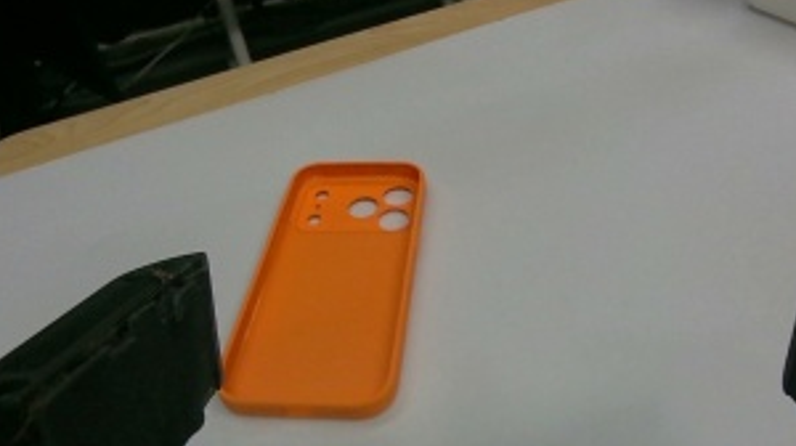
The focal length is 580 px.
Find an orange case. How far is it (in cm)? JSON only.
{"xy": [314, 357], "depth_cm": 25.1}
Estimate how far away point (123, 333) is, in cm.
6.7
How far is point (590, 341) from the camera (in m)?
0.250
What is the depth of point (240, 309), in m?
0.262
